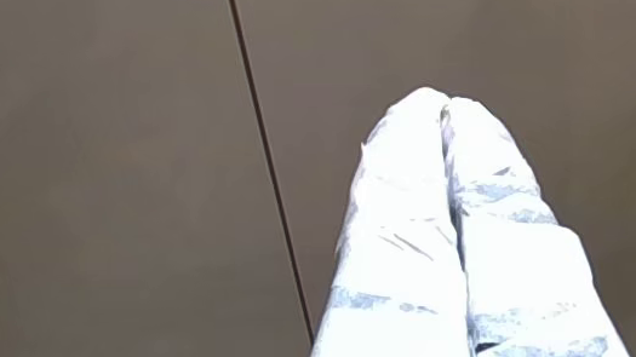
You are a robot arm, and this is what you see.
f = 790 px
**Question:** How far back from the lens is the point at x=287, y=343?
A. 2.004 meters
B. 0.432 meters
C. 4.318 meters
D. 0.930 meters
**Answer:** D.

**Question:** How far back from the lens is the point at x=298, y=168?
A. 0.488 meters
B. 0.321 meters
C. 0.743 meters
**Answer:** C.

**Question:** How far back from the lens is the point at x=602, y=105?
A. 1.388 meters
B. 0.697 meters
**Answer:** B.

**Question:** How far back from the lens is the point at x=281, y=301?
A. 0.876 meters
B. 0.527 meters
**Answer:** A.

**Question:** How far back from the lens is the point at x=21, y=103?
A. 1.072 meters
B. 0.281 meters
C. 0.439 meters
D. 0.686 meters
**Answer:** D.

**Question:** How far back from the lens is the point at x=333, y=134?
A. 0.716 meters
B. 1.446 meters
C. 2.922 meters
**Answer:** A.

